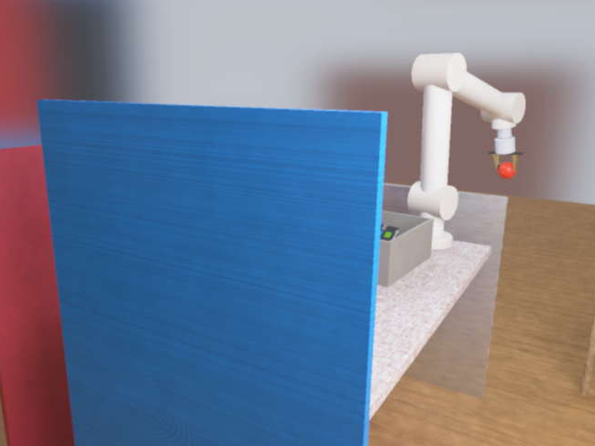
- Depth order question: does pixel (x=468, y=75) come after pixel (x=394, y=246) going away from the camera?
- Yes.
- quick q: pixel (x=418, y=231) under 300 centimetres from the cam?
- Yes.
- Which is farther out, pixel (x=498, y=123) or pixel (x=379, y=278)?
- Pixel (x=498, y=123).
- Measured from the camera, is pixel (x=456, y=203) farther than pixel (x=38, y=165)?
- Yes.
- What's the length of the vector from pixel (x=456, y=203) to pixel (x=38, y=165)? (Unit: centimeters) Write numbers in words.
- One hundred twenty-three centimetres.
